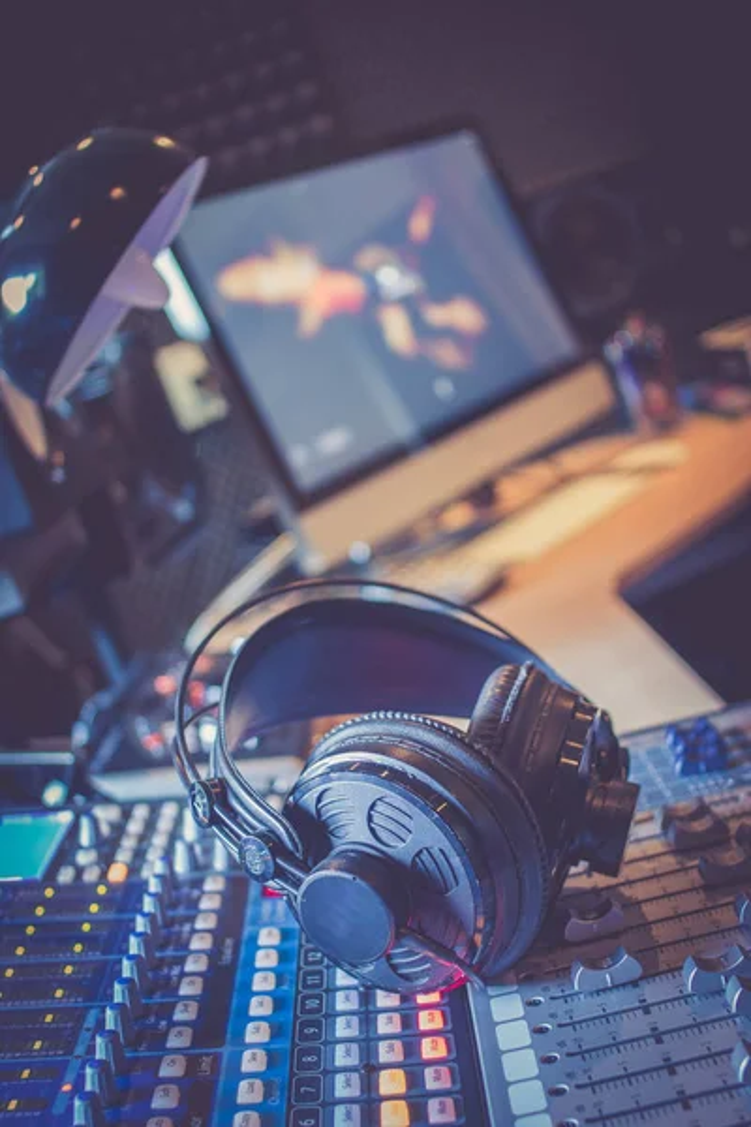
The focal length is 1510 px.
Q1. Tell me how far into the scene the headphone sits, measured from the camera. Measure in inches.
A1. 19.5 inches.

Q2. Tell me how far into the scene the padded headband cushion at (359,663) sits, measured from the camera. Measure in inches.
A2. 25.5 inches.

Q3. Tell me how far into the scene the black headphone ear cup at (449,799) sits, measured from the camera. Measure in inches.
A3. 19.4 inches.

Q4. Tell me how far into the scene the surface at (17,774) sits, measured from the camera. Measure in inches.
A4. 29.8 inches.

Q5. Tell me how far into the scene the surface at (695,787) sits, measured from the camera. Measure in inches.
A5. 23.3 inches.

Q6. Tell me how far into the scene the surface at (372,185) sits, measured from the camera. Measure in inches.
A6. 37.0 inches.

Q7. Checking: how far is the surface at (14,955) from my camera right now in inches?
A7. 21.8 inches.

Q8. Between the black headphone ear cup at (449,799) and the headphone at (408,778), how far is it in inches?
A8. 0.6 inches.

